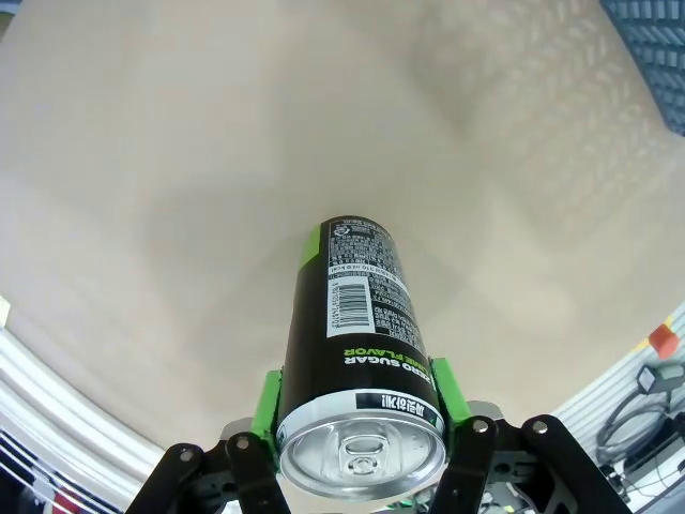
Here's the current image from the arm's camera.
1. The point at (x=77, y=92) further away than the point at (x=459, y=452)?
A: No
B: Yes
B
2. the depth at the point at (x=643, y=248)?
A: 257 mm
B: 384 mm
A
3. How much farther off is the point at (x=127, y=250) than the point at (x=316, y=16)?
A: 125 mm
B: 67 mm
B
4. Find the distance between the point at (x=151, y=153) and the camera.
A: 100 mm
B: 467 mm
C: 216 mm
C
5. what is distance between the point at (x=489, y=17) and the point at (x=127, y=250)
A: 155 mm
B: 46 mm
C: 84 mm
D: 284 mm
D
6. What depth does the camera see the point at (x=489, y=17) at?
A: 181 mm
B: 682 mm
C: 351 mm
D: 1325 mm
A
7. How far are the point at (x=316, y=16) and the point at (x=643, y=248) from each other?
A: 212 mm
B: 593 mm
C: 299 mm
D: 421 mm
C
